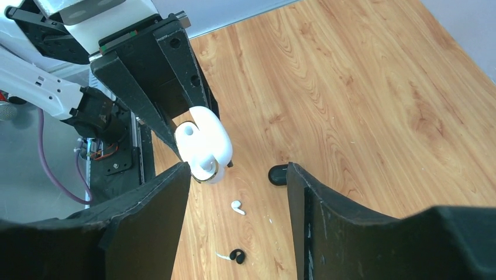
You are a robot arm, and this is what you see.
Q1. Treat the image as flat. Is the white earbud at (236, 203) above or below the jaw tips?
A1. In the image, the white earbud at (236, 203) is below the jaw tips.

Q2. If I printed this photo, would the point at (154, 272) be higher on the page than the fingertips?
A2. No.

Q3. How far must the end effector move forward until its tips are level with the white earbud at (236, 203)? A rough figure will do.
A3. That'd be 13 cm.

